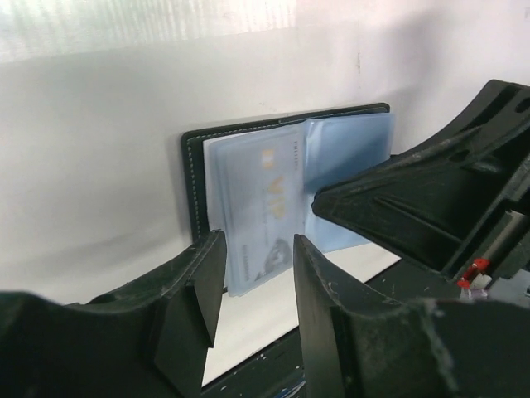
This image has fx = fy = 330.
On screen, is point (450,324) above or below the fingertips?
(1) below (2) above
(1)
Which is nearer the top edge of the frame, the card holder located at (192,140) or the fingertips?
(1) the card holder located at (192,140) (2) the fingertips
(1)
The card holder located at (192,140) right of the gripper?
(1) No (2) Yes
(1)
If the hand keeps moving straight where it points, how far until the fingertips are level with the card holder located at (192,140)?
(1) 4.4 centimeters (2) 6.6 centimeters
(1)
